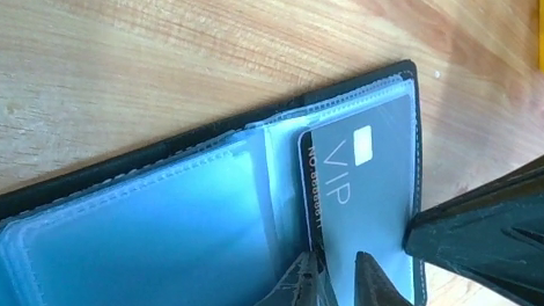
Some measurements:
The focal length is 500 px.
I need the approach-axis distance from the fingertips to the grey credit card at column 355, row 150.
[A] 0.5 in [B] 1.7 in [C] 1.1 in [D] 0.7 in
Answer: [C] 1.1 in
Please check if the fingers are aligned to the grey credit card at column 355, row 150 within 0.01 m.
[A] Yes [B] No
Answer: [B] No
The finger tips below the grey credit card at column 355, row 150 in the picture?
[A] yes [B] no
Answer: [A] yes
